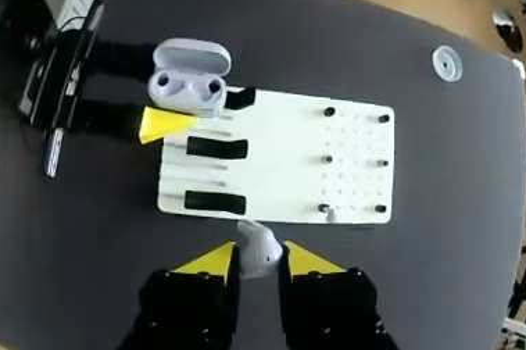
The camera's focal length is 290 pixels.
For my lab report, what is the width of the white board in cm? No need to be exact.
About 16 centimeters

i need the depth for the white board
[cm] No need to be exact.
About 35 centimeters

In this picture, how far from the camera is the lid at column 197, row 56 in cm? No need to be exact.
About 17 centimeters

